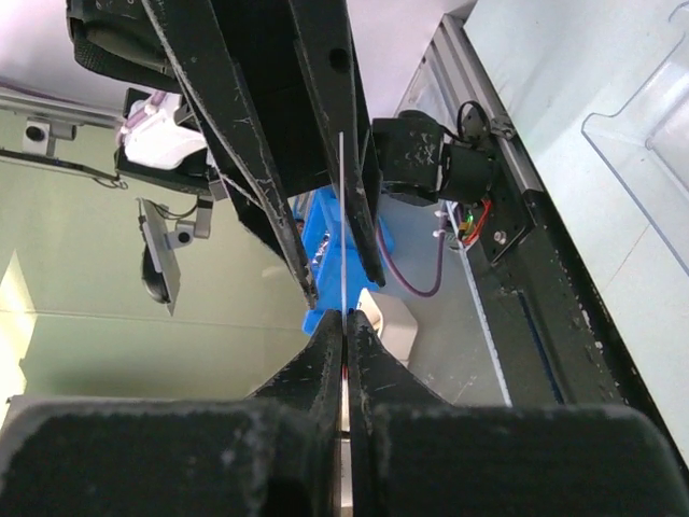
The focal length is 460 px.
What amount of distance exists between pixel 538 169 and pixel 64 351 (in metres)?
1.773

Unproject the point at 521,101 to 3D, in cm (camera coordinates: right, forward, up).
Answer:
(19.2, 50.0, 17.0)

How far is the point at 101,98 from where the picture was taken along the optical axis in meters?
0.728

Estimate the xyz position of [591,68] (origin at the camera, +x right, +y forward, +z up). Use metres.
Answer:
(0.222, 0.411, 0.170)

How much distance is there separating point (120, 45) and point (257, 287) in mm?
1398

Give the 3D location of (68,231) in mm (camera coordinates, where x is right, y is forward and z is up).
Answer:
(-805, 1347, 80)

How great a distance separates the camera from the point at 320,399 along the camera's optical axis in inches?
3.00

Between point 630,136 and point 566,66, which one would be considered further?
point 566,66

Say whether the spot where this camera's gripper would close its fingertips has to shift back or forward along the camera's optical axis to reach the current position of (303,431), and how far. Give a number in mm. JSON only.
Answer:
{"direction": "back", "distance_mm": 108}

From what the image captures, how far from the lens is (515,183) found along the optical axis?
0.482 m

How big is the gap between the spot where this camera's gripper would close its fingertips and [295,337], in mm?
1684

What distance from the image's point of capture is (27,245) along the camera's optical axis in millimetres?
1355

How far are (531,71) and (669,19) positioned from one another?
153mm

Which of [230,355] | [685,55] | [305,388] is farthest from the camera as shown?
[230,355]

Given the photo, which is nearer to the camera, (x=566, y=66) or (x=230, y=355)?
(x=566, y=66)

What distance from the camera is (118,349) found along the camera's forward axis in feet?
5.589

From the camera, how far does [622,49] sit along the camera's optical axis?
1.251 feet

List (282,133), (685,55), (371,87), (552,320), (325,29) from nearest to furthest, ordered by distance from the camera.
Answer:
(325,29) → (282,133) → (685,55) → (552,320) → (371,87)

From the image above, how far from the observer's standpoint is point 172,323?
1.657 meters

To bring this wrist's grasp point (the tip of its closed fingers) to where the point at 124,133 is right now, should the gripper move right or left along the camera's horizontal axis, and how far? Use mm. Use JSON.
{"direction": "left", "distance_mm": 222}

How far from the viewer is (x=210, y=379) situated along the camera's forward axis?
189.1 centimetres

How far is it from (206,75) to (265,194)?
0.045m

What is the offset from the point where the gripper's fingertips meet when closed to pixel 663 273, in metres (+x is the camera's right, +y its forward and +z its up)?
(0.227, 0.176, 0.007)

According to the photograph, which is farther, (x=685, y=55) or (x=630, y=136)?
(x=630, y=136)

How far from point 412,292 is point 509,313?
216 mm

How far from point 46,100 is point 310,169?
70.4 centimetres

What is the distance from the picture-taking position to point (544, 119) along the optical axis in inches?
18.27
